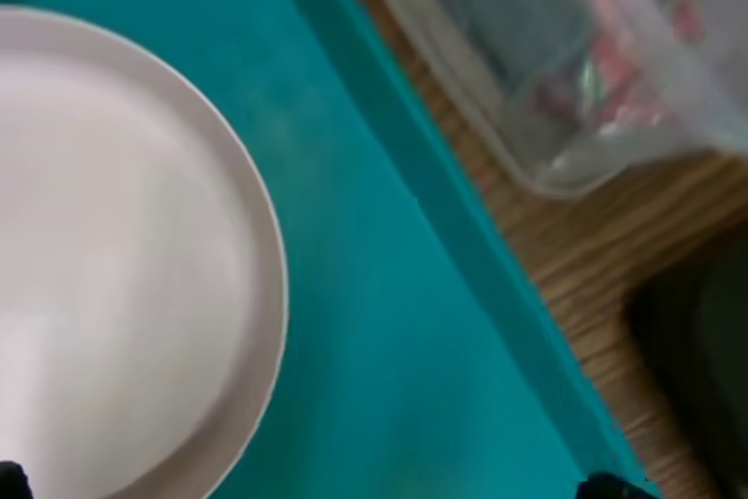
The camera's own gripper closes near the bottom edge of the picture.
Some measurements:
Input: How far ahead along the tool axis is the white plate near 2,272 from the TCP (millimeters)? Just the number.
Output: 109
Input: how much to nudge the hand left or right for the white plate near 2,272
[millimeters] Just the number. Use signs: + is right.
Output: -104
